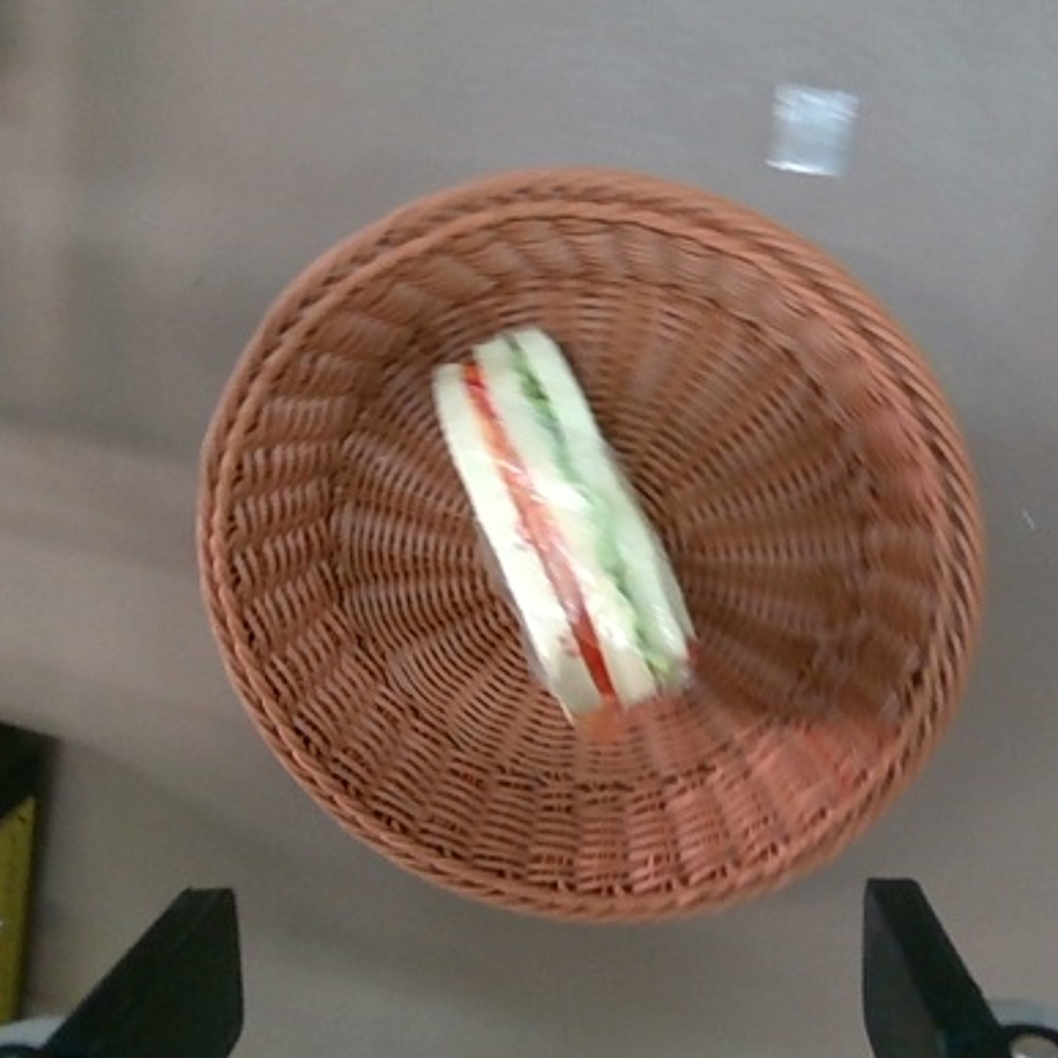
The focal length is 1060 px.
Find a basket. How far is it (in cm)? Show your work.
Location: (835, 744)
Endpoints: (198, 546), (982, 546)
Size in the image = 982 - 198 = 784 px
Physical size ~ 29.3 cm
Distance from the camera = focal length * physical size / size in the image = 1060 * 29.3 / 784 = 39.6 cm
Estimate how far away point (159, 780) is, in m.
0.502
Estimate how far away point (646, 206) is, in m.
0.358
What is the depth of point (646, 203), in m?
0.357
